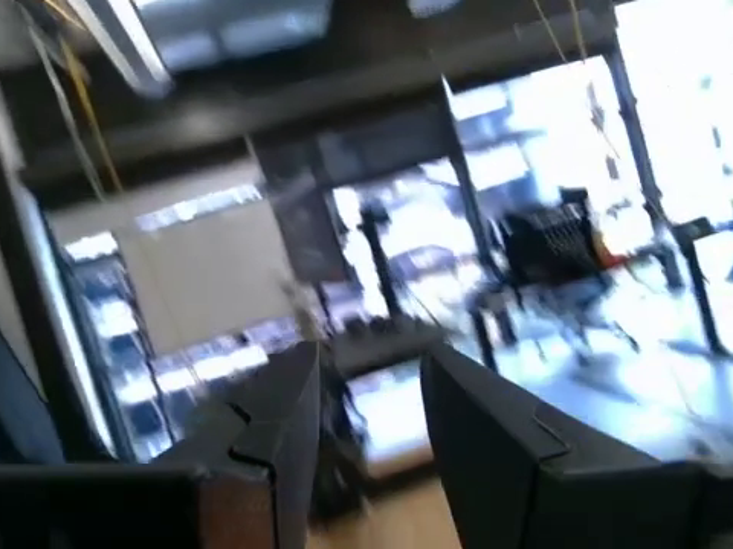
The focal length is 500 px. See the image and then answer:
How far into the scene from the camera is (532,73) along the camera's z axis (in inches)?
146.97

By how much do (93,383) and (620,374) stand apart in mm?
3520

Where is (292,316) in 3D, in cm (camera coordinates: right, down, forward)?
(-52.0, 29.1, 342.1)

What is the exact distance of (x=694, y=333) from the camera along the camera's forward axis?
340.4 centimetres

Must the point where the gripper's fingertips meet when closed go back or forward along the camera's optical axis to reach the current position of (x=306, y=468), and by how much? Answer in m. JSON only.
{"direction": "back", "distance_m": 0.030}

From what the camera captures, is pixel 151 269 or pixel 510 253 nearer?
pixel 510 253

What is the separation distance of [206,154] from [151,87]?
3.466ft

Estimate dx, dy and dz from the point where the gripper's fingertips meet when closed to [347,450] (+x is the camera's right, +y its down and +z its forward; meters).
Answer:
(-0.041, 0.329, 0.866)

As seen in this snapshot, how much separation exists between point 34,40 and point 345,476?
341.5cm

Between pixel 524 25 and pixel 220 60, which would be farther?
pixel 524 25

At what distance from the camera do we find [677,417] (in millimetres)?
2530

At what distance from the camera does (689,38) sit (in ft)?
12.368

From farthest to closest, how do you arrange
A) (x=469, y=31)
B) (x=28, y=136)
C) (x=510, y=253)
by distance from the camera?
(x=469, y=31), (x=28, y=136), (x=510, y=253)

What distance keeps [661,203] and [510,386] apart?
14.278 ft

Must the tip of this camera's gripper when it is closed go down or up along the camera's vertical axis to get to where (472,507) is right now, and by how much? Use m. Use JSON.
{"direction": "down", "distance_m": 0.019}

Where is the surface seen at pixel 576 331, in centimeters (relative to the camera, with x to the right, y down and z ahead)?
(149.2, 41.0, 366.3)

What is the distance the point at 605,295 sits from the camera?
12.030 ft

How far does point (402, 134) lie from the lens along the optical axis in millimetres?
3643

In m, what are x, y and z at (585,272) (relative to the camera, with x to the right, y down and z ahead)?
(1.075, -0.012, 2.532)

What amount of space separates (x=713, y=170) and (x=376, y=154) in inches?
98.60

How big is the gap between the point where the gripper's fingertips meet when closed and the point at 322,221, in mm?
1200

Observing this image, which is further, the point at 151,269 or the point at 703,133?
the point at 703,133

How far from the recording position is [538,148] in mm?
3778

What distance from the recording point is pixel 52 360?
28.06 inches

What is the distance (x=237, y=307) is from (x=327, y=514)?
2682 mm

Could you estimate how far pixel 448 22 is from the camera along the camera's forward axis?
361.1 cm

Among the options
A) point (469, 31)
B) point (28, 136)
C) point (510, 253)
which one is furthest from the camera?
point (469, 31)
